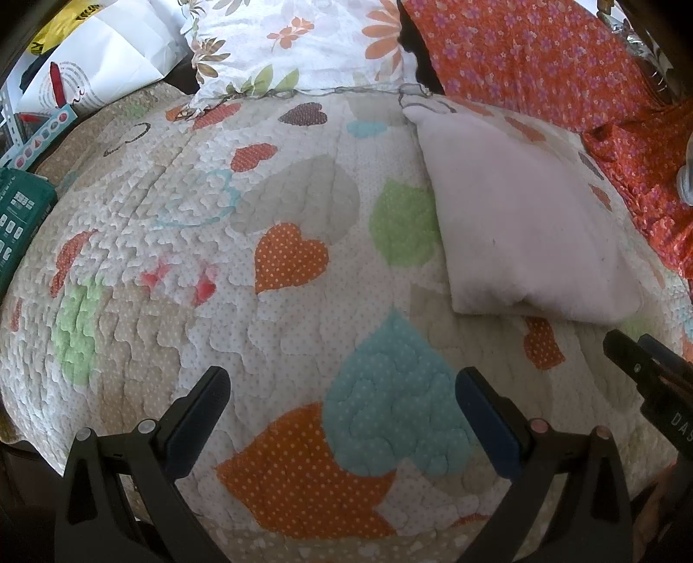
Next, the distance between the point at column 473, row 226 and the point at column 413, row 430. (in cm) roughly 12.4 centimeters
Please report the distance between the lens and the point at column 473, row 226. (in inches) I'd estimate 5.9 inches.
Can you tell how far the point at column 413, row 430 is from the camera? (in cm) Approximately 12.3 centimeters.
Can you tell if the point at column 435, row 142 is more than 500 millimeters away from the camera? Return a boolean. false
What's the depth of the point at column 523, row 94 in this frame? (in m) Close to 0.374 meters.
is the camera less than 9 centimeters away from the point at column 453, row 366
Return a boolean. false
